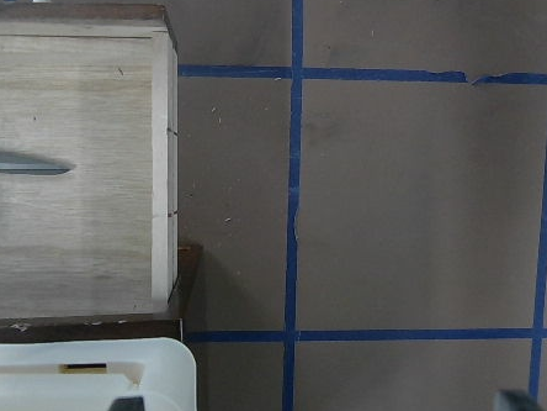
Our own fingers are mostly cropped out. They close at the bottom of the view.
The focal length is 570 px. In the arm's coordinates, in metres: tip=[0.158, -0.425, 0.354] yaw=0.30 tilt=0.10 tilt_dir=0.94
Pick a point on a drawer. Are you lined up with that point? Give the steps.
Drawer: at (25, 211)
Where the gripper would land: (258, 248)
Offset right in the picture ≈ -0.158 m
Offset up in the picture ≈ 0.044 m
Picture right, in the arm's axes = (cos(yaw), sin(yaw)) = (cos(0.30), sin(0.30)) = (0.955, 0.296)
Picture up, in the arm's axes = (-sin(yaw), cos(yaw)) = (-0.296, 0.955)
Move = offset right * picture right + offset up * picture up = -0.158 * (0.955, 0.296) + 0.044 * (-0.296, 0.955) = (-0.164, -0.005) m
New position = tip + move = (0.158, -0.425) + (-0.164, -0.005) = (-0.006, -0.430) m
Distance to move = sqrt((-0.164)^2 + (-0.005)^2) = 0.164 m
Lined up (within 0.02 m)? 0.164 >= 0.02, so no
